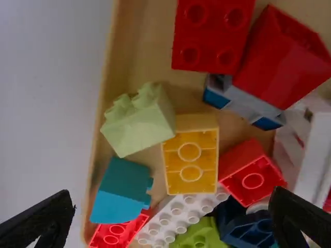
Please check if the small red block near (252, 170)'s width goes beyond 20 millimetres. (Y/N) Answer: Y
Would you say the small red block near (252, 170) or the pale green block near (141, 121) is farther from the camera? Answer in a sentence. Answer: Of the small red block near (252, 170) and the pale green block near (141, 121), the more remote from the camera is the small red block.
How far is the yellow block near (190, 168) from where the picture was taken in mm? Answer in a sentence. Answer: In camera coordinates, the yellow block near (190, 168) has a depth of 123 millimetres.
